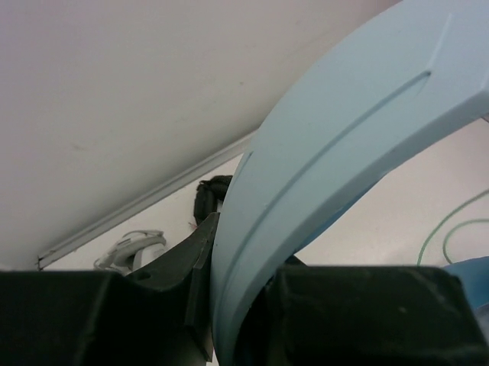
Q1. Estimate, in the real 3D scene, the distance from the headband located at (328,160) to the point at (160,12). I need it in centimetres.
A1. Around 58.0 cm.

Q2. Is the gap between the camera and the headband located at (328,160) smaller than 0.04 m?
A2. No.

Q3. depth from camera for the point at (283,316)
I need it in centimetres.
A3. Around 3.1 cm.

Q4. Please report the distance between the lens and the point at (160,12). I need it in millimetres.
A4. Around 526 mm.

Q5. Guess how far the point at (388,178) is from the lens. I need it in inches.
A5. Around 26.3 in.

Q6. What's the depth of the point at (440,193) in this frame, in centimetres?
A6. Around 62.6 cm.

